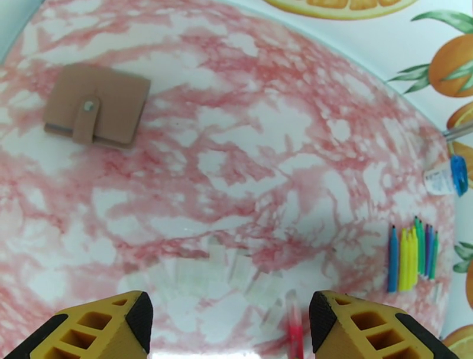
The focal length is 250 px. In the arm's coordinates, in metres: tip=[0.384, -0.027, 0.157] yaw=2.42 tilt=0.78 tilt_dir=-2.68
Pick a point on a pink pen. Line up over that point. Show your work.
Pink pen: pixel (294, 317)
Spot straight below the gripper: (178, 267)
Offset right in the image ≈ 0.137 m
Offset up in the image ≈ -0.070 m
Image right, in the arm's axes = (cos(yaw), sin(yaw)) = (cos(2.42), sin(2.42)) = (-0.751, 0.661)
Image up, in the arm's axes = (-sin(yaw), cos(yaw)) = (-0.661, -0.751)
Move = offset right * image right + offset up * image up = 0.137 * (-0.751, 0.661) + (-0.070) * (-0.661, -0.751) = (-0.057, 0.143) m
New position = tip + move = (0.384, -0.027) + (-0.057, 0.143) = (0.327, 0.116) m
Length of the move = sqrt((-0.057)^2 + 0.143^2) = 0.154 m
Lined up before moving (within 0.02 m)? 0.154 >= 0.02, so no
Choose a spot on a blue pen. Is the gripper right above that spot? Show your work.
Blue pen: pixel (393, 274)
Spot straight below the gripper: (178, 267)
Offset right in the image ≈ 0.346 m
Offset up in the image ≈ -0.048 m
Image right, in the arm's axes = (cos(yaw), sin(yaw)) = (cos(2.42), sin(2.42)) = (-0.751, 0.661)
Image up, in the arm's axes = (-sin(yaw), cos(yaw)) = (-0.661, -0.751)
Move = offset right * image right + offset up * image up = 0.346 * (-0.751, 0.661) + (-0.048) * (-0.661, -0.751) = (-0.228, 0.265) m
New position = tip + move = (0.384, -0.027) + (-0.228, 0.265) = (0.156, 0.238) m
Length of the move = sqrt((-0.228)^2 + 0.265^2) = 0.350 m
Lined up (within 0.02 m)? 0.350 >= 0.02, so no
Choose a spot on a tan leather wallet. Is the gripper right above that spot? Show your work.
Tan leather wallet: pixel (96, 104)
Spot straight below the gripper: (178, 267)
Offset right in the image ≈ -0.093 m
Offset up in the image ≈ 0.146 m
Image right, in the arm's axes = (cos(yaw), sin(yaw)) = (cos(2.42), sin(2.42)) = (-0.751, 0.661)
Image up, in the arm's axes = (-sin(yaw), cos(yaw)) = (-0.661, -0.751)
Move = offset right * image right + offset up * image up = -0.093 * (-0.751, 0.661) + 0.146 * (-0.661, -0.751) = (-0.027, -0.171) m
New position = tip + move = (0.384, -0.027) + (-0.027, -0.171) = (0.357, -0.198) m
Length of the move = sqrt((-0.027)^2 + (-0.171)^2) = 0.173 m
Lined up (within 0.02 m)? 0.173 >= 0.02, so no
